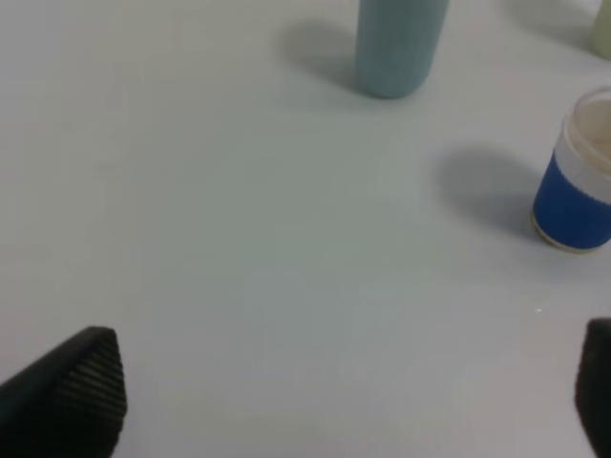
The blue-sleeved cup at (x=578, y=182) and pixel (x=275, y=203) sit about 185mm from each other.
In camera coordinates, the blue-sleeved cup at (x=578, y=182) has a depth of 320mm.
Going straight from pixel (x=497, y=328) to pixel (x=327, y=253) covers 111mm.
